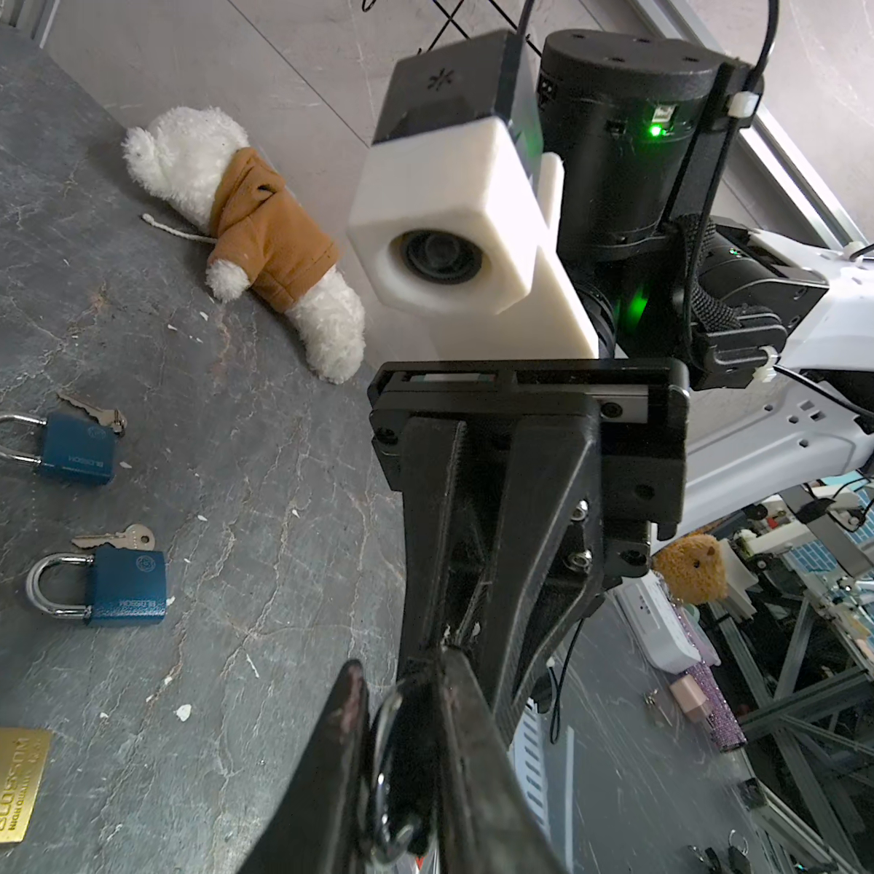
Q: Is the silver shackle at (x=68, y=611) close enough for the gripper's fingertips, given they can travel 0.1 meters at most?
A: Nope
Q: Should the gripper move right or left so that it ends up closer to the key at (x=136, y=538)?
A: Left
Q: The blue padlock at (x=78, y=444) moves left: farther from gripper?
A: Yep
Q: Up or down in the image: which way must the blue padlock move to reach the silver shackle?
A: Down
